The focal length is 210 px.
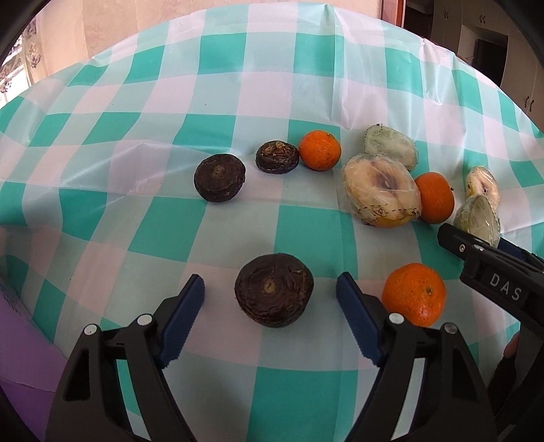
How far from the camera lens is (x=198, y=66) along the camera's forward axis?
187 millimetres

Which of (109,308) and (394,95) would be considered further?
(394,95)

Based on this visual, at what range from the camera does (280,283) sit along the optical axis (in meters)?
0.100

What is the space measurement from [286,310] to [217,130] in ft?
0.607

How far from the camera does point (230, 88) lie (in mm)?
196

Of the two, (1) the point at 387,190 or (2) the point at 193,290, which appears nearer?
(2) the point at 193,290

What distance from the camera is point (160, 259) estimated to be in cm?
13.2

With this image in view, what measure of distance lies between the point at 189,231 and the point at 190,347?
82 millimetres

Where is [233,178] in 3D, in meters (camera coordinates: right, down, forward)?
(-0.028, -0.034, 0.152)

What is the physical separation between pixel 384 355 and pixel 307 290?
0.163 ft

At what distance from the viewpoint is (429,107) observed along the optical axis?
0.169 metres

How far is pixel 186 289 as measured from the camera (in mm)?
94

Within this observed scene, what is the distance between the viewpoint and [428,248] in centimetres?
13.5

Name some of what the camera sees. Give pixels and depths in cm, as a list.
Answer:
- dark brown wrinkled fruit [274, 290]: 9.9 cm
- orange [414, 294]: 8.5 cm

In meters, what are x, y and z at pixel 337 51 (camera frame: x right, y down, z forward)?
(0.073, -0.189, 0.163)

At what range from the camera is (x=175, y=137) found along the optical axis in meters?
0.178

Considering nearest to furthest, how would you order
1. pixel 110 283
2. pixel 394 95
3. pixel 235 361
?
pixel 235 361, pixel 110 283, pixel 394 95

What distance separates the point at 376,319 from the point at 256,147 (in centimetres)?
18.4
